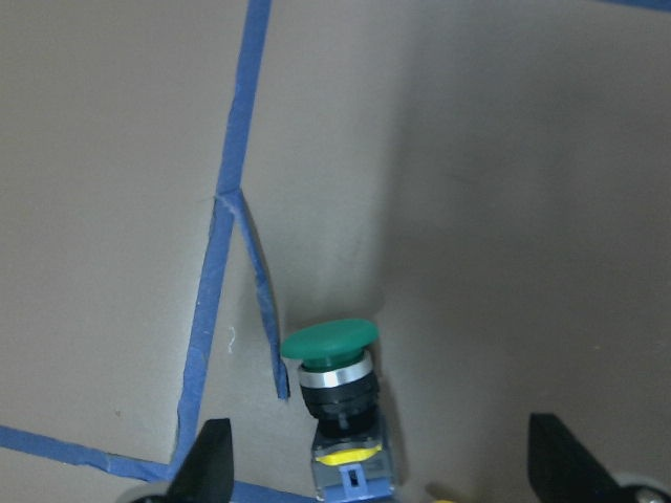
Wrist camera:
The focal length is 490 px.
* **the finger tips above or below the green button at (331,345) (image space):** Below.
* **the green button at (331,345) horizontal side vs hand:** Left.
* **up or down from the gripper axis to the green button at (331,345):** Up.
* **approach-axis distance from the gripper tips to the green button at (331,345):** 1.7 centimetres.
